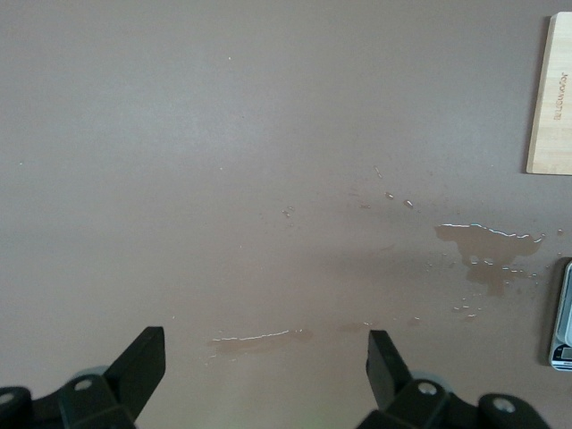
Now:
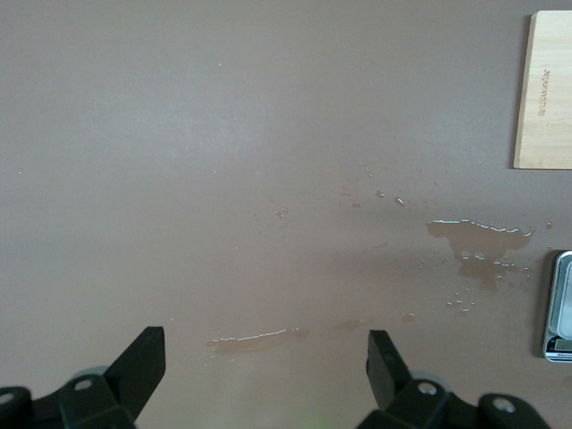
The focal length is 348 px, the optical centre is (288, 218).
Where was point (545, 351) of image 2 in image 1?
[551, 359]
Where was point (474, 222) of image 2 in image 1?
[483, 227]
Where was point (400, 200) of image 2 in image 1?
[410, 202]
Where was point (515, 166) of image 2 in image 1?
[528, 171]
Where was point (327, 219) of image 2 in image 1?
[334, 220]
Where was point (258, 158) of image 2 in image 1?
[266, 156]
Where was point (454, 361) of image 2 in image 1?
[458, 367]
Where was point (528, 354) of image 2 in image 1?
[534, 362]
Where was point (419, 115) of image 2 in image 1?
[432, 116]
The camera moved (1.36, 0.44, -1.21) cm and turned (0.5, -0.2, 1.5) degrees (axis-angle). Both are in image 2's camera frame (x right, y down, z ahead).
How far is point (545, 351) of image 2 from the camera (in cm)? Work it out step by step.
Same point in image 1: (551, 359)
Lens distortion: small
Without the rotation = (551, 359) rotated by (-0.5, 0.2, -1.5) degrees = (558, 356)
Shift in x = 558 - 545 = 13 px
Pixels from centre = 558 - 288 = 270 px
Depth = (focal length * move right - pixels from centre * move ahead) / shift = (348 * 1.36 - 270 * (-1.21)) / 13 = (473.28 - (-326.7)) / 13 = 799.98 / 13 = 61.5 cm
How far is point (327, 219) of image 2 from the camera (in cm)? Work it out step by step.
Same point in image 1: (334, 220)
Lens distortion: small
Without the rotation = (334, 220) rotated by (-0.5, 0.2, -1.5) degrees = (335, 222)
Shift in x = 335 - 327 = 8 px, too small to triangulate
Depth ~ 60.3 cm
